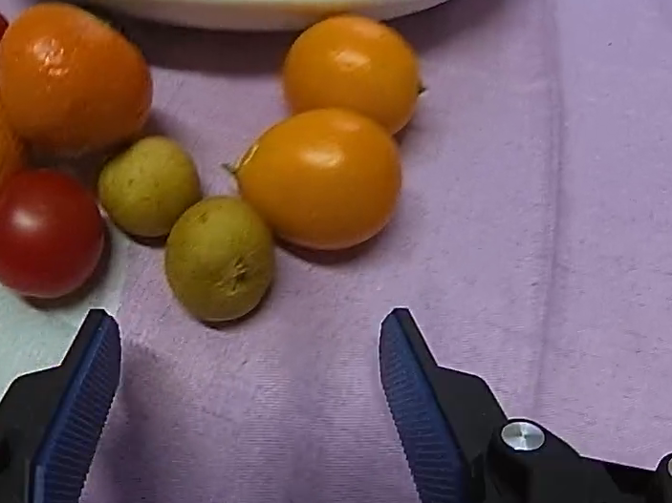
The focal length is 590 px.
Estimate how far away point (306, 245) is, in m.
0.143
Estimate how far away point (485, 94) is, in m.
0.186
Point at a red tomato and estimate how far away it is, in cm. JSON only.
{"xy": [44, 232], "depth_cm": 12.9}
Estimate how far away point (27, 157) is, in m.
0.147
